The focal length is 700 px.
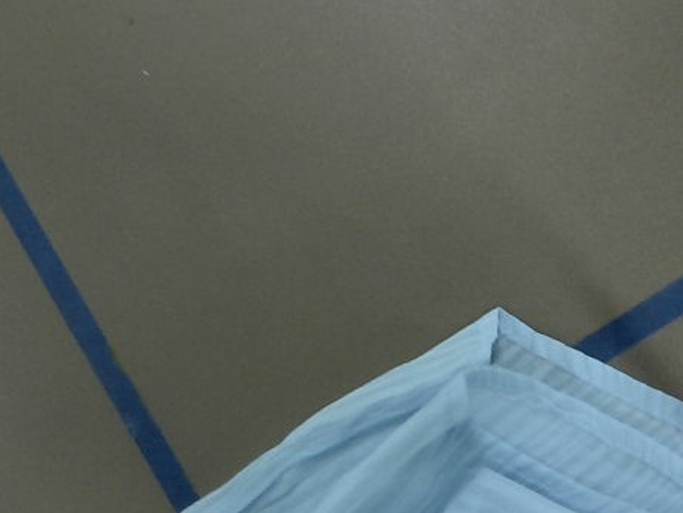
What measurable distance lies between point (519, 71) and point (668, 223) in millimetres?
67

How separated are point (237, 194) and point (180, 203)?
0.021 metres

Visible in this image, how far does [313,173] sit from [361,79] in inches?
1.41

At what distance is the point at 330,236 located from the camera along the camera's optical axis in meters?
0.233

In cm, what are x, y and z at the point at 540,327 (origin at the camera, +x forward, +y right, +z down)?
(21.6, 6.2, 2.2)

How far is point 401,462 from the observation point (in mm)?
213

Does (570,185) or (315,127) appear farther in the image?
(315,127)

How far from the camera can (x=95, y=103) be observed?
0.841 feet

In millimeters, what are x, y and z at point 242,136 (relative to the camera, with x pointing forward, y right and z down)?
(243, -34, -41)

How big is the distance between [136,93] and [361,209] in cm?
9.3

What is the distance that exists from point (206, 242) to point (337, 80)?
0.071 metres

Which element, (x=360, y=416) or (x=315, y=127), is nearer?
(x=360, y=416)

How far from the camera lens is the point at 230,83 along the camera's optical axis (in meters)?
0.246

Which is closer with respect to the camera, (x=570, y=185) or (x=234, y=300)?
(x=570, y=185)

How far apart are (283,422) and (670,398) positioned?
0.395 ft

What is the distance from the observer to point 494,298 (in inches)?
8.68

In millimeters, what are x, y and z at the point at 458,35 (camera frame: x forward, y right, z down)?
(230, 39, -73)

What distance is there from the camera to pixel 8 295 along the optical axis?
0.841 ft

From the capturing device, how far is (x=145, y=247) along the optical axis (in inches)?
9.72

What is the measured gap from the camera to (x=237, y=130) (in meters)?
0.244

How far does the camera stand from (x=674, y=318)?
21.0 cm
